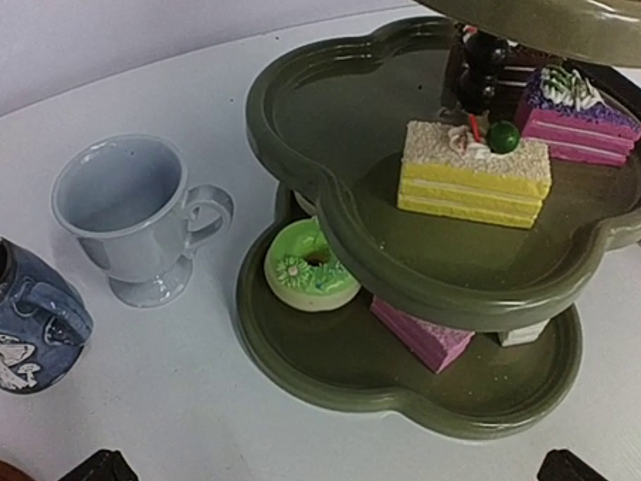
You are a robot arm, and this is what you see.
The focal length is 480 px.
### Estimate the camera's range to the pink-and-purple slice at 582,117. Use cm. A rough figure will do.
The camera is 22 cm from the pink-and-purple slice at 582,117.

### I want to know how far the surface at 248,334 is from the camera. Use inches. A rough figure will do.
Close to 12 in.

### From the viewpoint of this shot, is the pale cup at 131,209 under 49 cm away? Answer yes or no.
Yes

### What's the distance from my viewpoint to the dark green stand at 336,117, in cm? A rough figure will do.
It's roughly 26 cm from the lens.

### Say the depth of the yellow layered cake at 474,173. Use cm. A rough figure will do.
I'd estimate 19 cm.

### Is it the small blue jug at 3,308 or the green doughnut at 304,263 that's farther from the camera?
It would be the green doughnut.

